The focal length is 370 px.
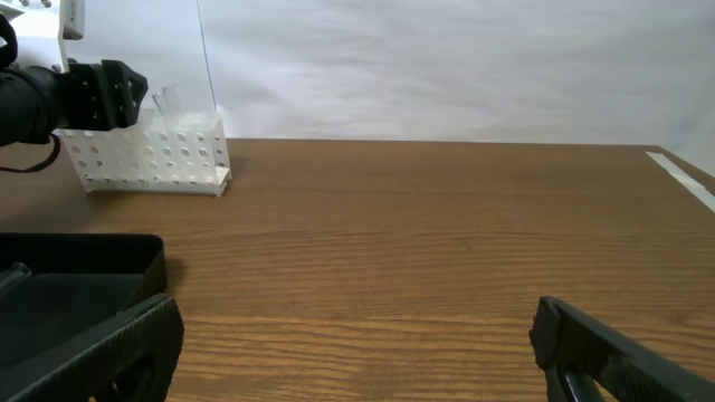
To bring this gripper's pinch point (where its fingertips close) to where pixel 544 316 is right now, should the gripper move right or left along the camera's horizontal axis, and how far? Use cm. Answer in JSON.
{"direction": "right", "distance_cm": 4.8}

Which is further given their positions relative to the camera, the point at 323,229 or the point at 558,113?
the point at 558,113

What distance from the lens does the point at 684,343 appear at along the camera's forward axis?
0.301 metres

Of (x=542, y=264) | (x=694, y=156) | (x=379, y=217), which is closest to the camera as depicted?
(x=542, y=264)

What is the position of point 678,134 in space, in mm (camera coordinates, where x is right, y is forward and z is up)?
(578, 650, 126)

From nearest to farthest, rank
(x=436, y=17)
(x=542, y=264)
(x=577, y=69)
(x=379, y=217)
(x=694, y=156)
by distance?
1. (x=542, y=264)
2. (x=379, y=217)
3. (x=436, y=17)
4. (x=577, y=69)
5. (x=694, y=156)

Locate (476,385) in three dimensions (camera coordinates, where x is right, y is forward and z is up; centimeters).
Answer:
(8.8, 26.5, -13.2)

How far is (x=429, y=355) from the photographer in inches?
11.22

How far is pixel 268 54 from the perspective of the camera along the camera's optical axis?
1.835 feet

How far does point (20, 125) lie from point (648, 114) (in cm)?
85.9

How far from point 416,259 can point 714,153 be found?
0.649 m

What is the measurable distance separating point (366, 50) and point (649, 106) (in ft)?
1.619

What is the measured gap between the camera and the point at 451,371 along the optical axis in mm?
274

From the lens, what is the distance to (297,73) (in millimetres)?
575

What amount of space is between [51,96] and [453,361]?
423 millimetres

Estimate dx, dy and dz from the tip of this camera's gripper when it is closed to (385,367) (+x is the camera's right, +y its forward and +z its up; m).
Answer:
(0.022, 0.175, -0.092)

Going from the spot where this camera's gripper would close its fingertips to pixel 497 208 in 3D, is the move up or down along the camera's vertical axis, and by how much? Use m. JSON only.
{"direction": "up", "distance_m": 0.026}

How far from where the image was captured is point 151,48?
551 millimetres

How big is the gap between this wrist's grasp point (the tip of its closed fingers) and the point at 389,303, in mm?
239

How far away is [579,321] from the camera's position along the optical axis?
0.269 feet

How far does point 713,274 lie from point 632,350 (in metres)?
0.438

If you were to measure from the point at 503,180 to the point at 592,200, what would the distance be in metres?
0.117

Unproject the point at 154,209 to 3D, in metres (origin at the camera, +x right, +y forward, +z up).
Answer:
(-0.246, 0.446, -0.006)

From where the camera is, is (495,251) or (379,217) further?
(379,217)

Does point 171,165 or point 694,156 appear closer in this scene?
point 171,165

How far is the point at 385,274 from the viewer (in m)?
0.362

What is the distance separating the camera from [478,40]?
0.557m
